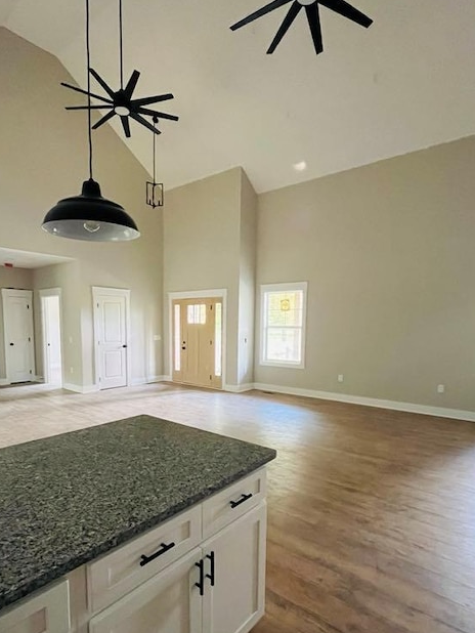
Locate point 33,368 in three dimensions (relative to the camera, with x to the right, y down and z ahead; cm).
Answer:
(-500, 129, 870)

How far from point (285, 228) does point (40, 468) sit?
6921 millimetres

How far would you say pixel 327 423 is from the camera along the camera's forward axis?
5331mm

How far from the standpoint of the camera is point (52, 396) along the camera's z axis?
6.83 m

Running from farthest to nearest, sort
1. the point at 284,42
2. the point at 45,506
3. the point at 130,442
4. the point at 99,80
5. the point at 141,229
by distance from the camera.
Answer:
the point at 141,229 → the point at 284,42 → the point at 99,80 → the point at 130,442 → the point at 45,506

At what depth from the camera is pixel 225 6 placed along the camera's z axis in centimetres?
506

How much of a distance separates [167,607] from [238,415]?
4562 millimetres

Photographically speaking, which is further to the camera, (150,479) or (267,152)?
(267,152)

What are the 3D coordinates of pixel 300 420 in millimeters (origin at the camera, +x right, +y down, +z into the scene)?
(924, 1572, 5469)

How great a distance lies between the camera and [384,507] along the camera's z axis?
291 centimetres

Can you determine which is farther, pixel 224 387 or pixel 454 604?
pixel 224 387

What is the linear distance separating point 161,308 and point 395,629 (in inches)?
303

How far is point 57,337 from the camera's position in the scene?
365 inches

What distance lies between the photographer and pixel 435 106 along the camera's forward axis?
560 cm

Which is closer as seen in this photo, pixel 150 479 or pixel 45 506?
pixel 45 506

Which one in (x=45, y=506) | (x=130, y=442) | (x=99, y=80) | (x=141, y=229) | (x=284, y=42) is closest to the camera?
(x=45, y=506)

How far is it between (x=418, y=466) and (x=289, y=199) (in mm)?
5427

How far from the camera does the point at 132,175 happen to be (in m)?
8.08

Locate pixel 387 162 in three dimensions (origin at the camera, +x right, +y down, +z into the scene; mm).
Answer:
(2389, -2423, 6538)

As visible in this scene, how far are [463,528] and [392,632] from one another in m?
1.29

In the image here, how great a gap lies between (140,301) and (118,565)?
25.0 ft

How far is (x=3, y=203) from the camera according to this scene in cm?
605

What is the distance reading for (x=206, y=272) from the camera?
315 inches
